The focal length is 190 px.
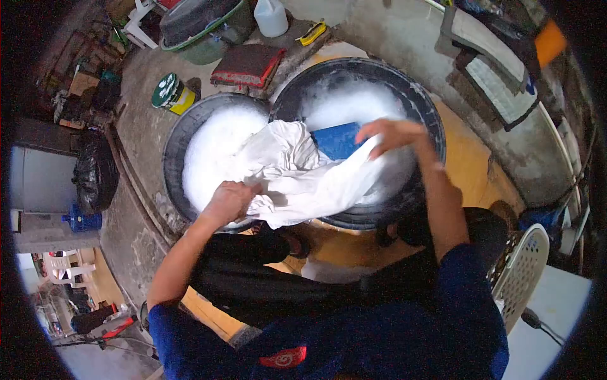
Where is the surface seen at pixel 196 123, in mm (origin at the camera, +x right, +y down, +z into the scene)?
(-451, -264, 654)

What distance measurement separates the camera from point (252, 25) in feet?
2.38

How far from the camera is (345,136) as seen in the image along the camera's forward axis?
1.961 ft

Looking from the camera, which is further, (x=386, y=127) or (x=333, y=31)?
(x=333, y=31)

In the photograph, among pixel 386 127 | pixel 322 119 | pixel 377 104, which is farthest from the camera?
pixel 322 119

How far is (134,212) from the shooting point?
0.72 m

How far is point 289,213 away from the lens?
17.50 inches

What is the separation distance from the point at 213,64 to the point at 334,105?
67.9 centimetres

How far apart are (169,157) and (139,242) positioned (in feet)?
2.33

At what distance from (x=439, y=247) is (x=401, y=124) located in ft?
0.84

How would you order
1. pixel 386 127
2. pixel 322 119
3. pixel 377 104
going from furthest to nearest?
pixel 322 119
pixel 377 104
pixel 386 127

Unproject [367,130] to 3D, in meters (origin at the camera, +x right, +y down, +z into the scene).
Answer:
(0.127, -0.127, 0.391)

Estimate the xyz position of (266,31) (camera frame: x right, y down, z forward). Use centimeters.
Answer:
(-20.9, -78.4, 70.9)

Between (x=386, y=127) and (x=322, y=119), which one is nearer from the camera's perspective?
(x=386, y=127)

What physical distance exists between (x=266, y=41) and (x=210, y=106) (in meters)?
0.47

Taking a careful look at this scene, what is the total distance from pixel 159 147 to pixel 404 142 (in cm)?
111.1

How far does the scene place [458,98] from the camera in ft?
1.94

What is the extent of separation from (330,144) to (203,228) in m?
0.42

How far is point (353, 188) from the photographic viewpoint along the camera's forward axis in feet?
1.45

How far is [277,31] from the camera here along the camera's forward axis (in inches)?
28.21

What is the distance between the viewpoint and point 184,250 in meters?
0.27

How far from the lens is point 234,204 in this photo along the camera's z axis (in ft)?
1.13

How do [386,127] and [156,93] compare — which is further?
[156,93]
